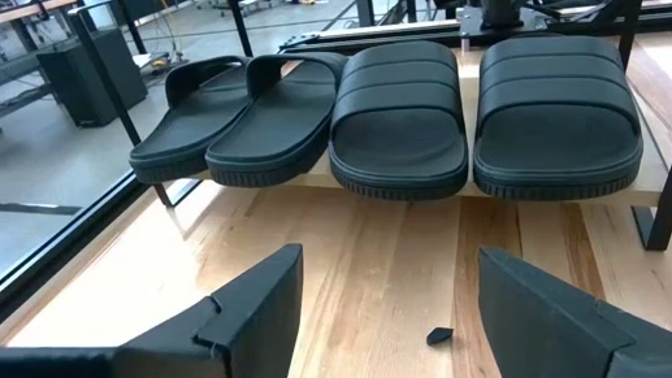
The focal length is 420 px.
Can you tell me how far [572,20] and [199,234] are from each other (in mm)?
607

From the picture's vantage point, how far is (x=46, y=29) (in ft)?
11.573

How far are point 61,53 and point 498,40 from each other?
3353 millimetres

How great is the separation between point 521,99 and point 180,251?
11.20 inches

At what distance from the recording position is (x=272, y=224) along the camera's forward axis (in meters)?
0.363

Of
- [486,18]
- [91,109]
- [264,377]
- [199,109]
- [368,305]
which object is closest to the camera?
[264,377]

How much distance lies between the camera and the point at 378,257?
0.999ft

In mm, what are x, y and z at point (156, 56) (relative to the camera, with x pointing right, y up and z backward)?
(-1829, 1356, -4404)

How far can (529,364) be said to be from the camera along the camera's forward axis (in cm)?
7.7

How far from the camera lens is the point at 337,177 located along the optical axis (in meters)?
0.295

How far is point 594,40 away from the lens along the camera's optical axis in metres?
0.283

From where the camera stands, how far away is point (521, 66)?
280 mm

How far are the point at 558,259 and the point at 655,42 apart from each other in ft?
1.575

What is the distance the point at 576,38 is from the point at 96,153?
320.2 centimetres

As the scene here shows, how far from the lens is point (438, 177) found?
10.05 inches

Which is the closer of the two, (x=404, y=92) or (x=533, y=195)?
(x=533, y=195)

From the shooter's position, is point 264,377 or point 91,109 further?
point 91,109

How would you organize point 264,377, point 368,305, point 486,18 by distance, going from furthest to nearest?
point 486,18 > point 368,305 > point 264,377

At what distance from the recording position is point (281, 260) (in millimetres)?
94

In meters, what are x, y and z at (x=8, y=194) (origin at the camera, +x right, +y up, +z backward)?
(-1.990, -0.033, -2.649)

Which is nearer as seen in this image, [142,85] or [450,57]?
[450,57]

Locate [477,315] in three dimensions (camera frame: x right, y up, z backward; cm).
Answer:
(8.5, -7.6, -24.7)

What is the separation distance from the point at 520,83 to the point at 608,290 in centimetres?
14.0
